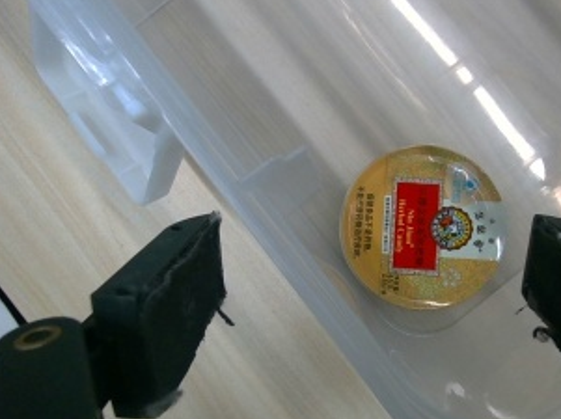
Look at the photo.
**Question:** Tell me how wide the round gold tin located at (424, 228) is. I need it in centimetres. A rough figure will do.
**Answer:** Approximately 7 cm.

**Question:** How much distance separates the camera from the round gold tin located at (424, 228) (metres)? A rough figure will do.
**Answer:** Approximately 0.17 m.

